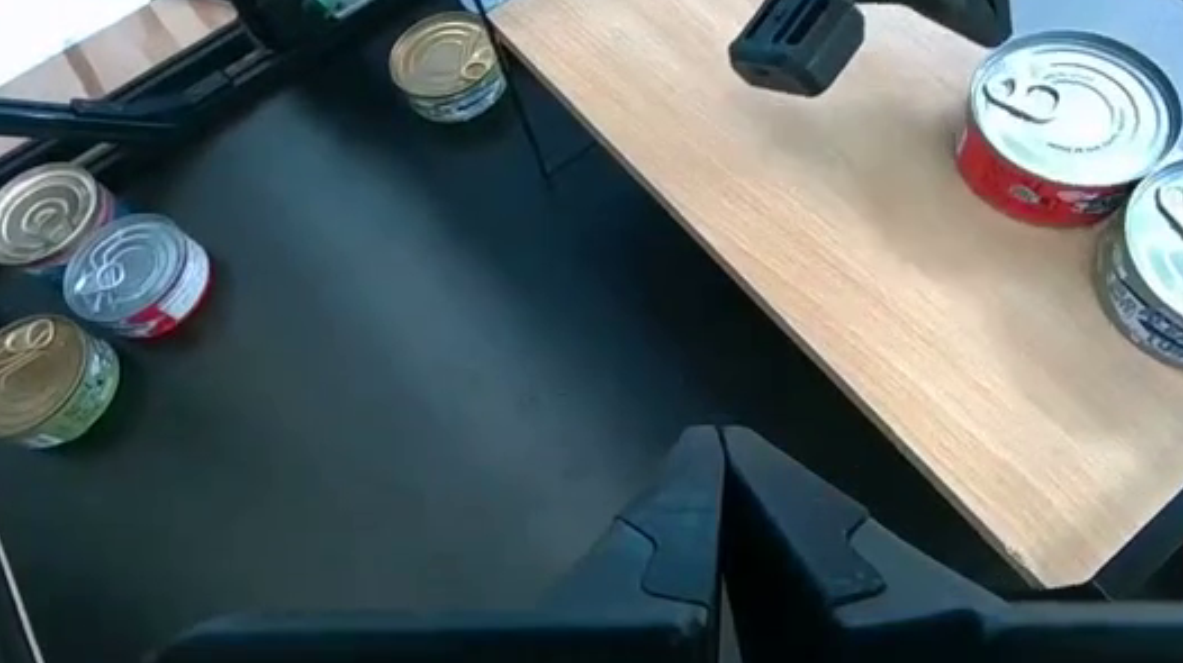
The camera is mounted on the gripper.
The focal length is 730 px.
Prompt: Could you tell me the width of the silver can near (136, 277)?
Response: 9.3 cm

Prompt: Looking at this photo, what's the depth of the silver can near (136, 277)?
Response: 51.3 cm

